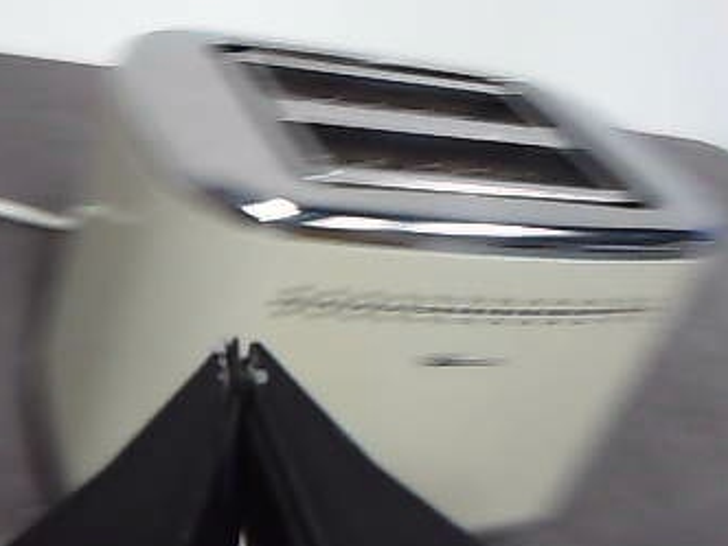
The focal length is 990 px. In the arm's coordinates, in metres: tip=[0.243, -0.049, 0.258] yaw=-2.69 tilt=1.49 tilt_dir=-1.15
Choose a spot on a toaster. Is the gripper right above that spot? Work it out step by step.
Toaster: pixel (400, 286)
Spot straight below the gripper: below the picture
Error right in the picture ~ 0.077 m
Error up in the picture ~ 0.178 m
Picture right, in the arm's axes = (cos(yaw), sin(yaw)) = (cos(-2.69), sin(-2.69)) = (-0.900, -0.436)
Picture up, in the arm's axes = (-sin(yaw), cos(yaw)) = (0.436, -0.900)
Move = error right * picture right + error up * picture up = 0.077 * (-0.900, -0.436) + 0.178 * (0.436, -0.900) = (0.008, -0.194) m
Target = tip + move = (0.243, -0.049) + (0.008, -0.194) = (0.251, -0.243) m
Distance to move = sqrt(0.008**2 + (-0.194)**2) = 0.194 m
Lined up (within 0.02 m)? 0.194 >= 0.02, so no
